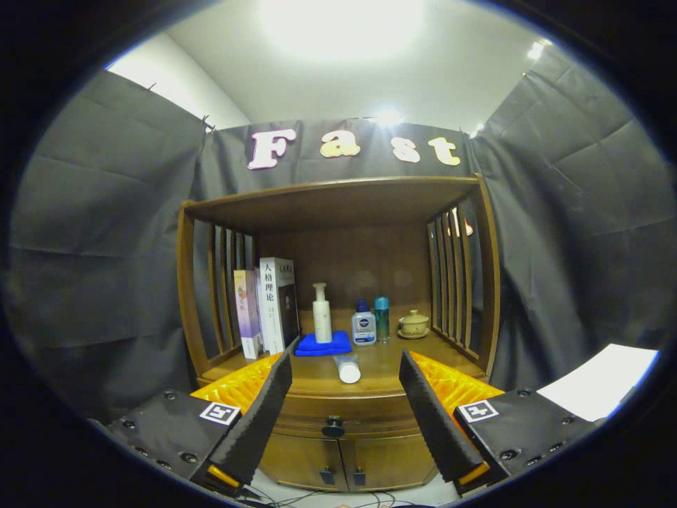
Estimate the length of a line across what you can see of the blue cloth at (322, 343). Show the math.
True size ≈ 12.3 cm
Edges: (297, 346), (349, 341)
Size in pixels = √((349 - 297)² + (346 - 341)²) = 52 px
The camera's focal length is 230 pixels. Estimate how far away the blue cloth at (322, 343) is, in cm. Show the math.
Distance = focal length × true size / size in pixels = 230 × 12.3 / 52 = 54.4 cm
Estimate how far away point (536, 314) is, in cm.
72.9
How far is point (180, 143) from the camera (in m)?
0.907
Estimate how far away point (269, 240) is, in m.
0.698
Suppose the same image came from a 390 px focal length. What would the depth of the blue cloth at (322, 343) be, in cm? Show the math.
Distance = focal length × true size / size in pixels = 390 × 12.3 / 52 = 92.2 cm
